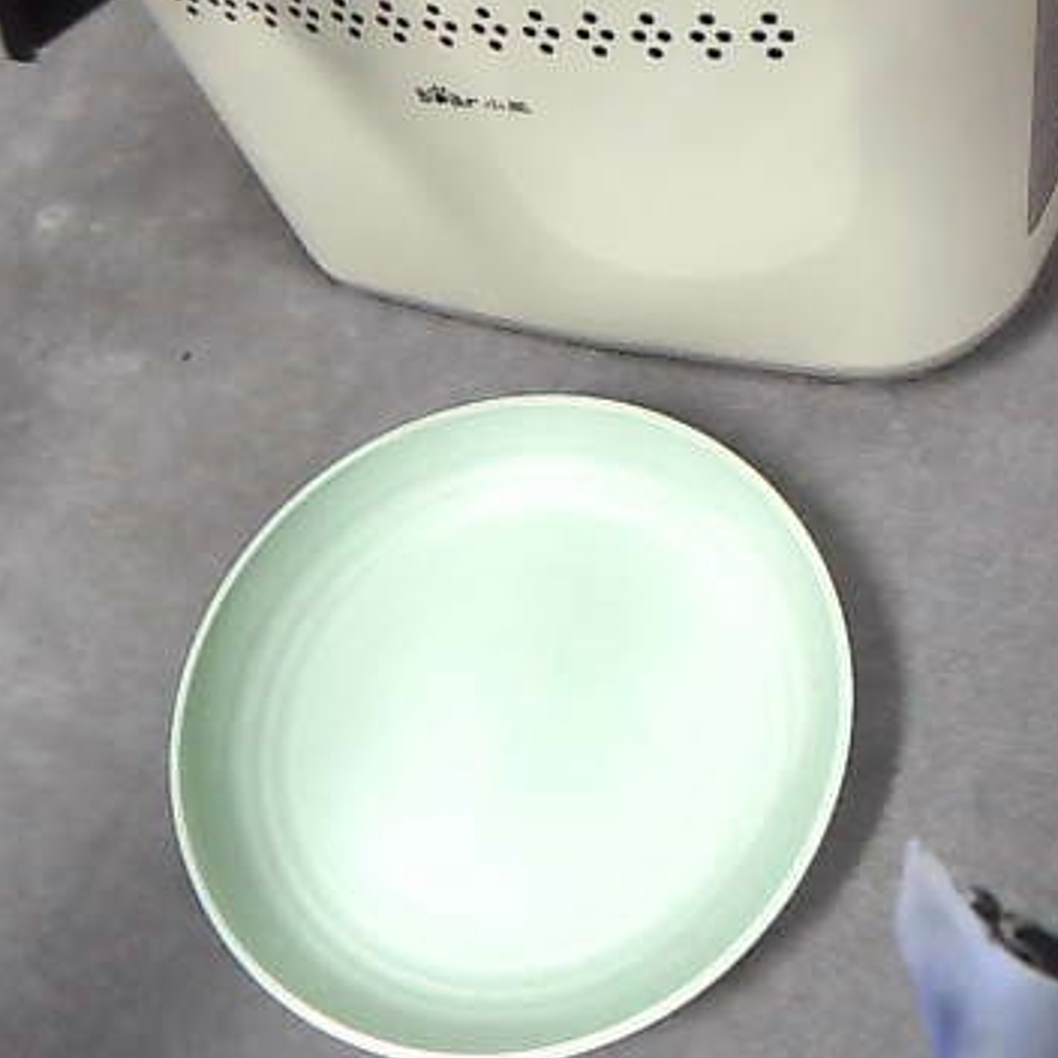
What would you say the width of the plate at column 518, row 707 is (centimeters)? 19.7 cm.
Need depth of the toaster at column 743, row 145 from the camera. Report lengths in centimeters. 31.8 cm.
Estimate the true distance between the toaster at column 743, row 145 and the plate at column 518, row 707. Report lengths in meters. 0.167 m.
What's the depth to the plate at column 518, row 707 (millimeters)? 403 mm.
